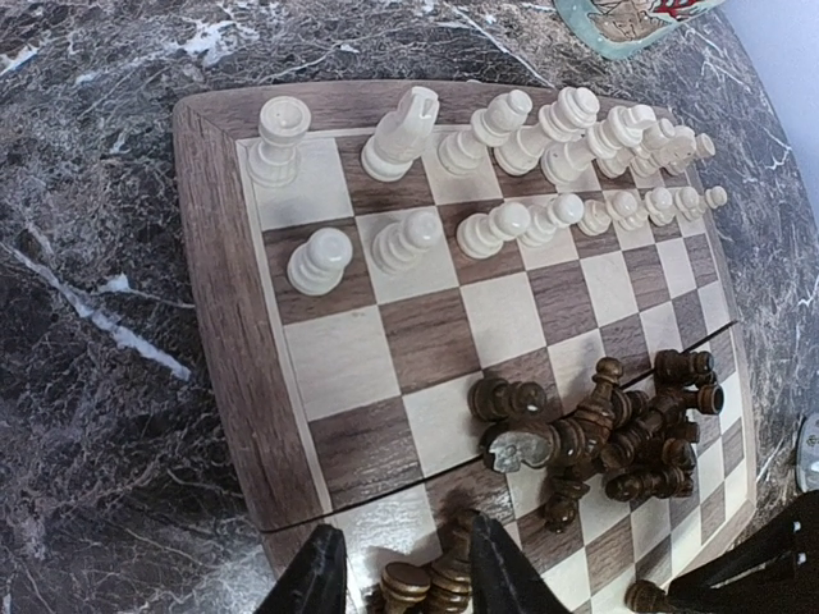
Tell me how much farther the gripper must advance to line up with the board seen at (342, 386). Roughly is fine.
5 cm.
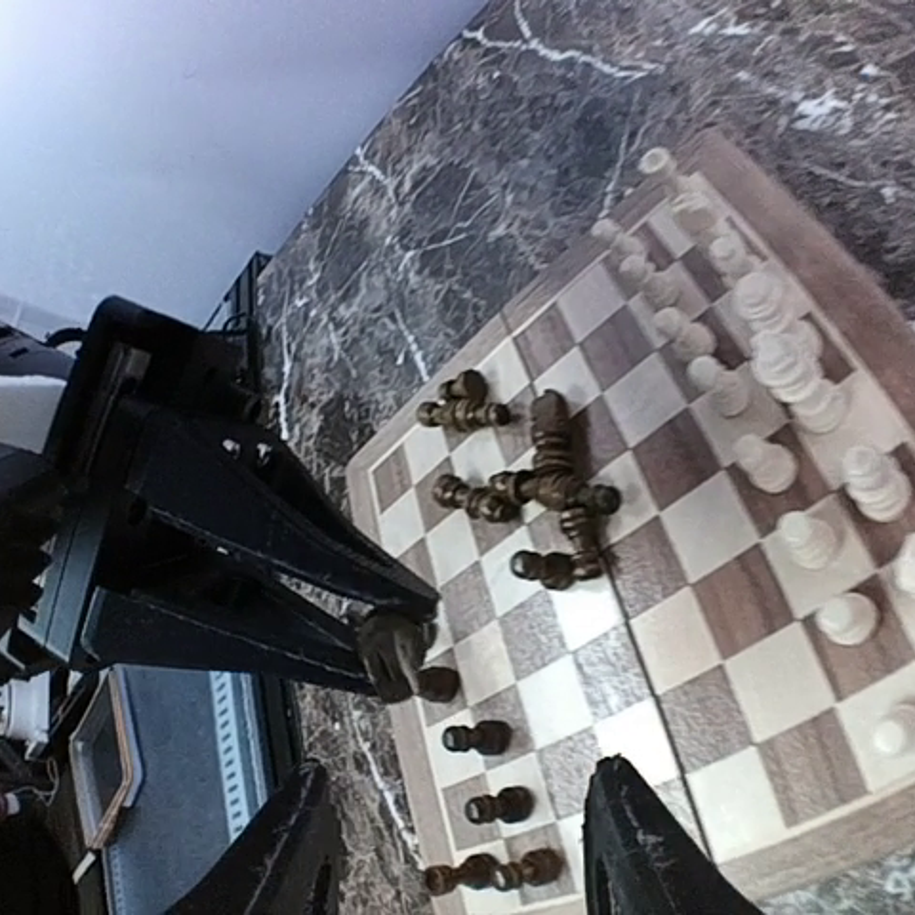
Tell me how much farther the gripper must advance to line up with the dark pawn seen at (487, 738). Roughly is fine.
12 cm.
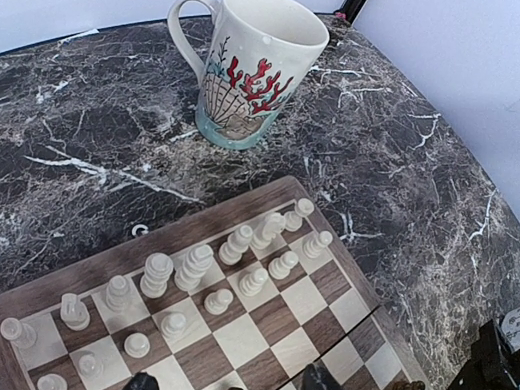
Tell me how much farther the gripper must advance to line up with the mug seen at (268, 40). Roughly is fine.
19 cm.
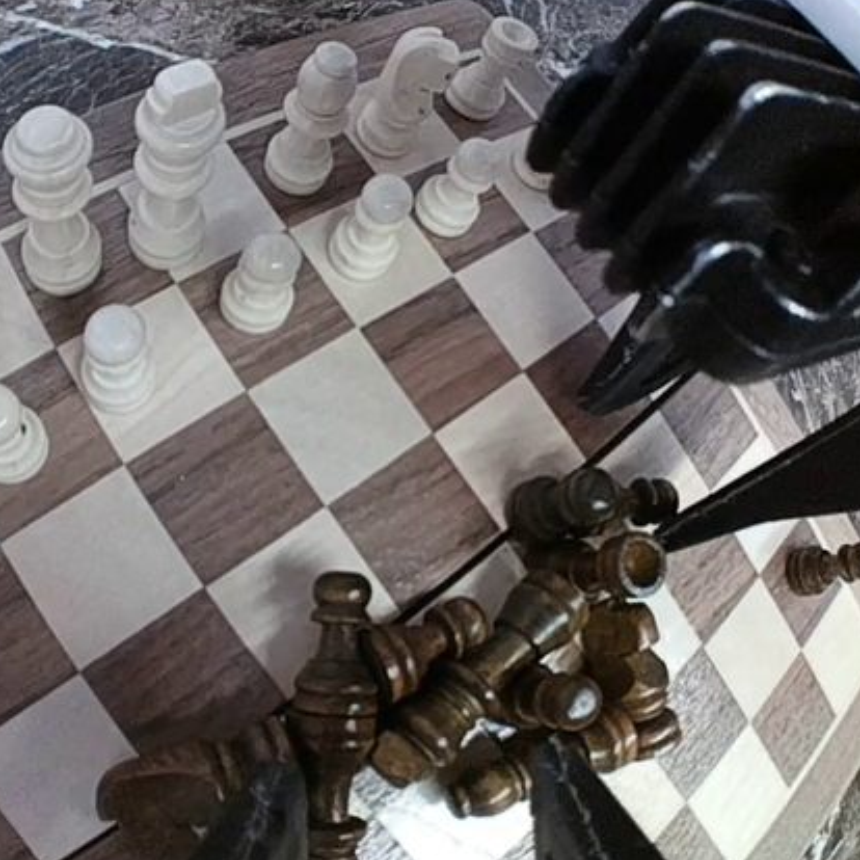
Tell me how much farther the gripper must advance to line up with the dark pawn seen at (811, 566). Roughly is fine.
9 cm.
